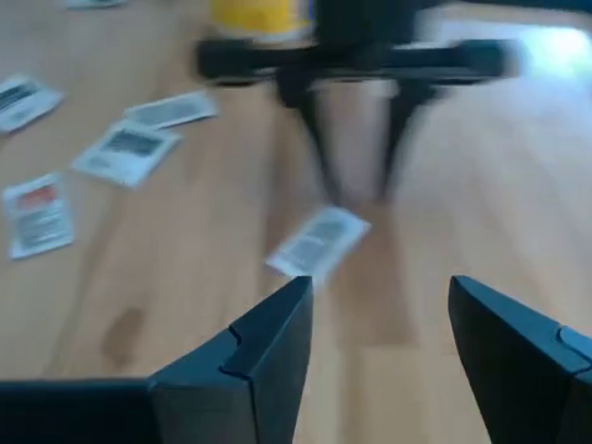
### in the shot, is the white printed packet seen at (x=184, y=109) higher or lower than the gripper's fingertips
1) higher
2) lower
1

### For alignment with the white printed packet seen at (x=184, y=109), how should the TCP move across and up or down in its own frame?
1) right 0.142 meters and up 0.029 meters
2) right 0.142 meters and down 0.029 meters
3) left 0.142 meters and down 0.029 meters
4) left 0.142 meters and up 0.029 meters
4

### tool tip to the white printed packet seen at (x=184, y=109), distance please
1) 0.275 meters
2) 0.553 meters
1

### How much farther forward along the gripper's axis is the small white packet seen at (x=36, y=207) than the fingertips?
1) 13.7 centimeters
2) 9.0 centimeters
1

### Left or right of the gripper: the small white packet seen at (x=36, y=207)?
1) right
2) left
2

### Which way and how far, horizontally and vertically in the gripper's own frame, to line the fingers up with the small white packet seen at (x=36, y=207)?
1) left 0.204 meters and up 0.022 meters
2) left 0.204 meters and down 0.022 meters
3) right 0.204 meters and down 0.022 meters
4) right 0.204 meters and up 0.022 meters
2

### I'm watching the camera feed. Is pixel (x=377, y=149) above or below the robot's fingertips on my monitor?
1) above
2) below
1

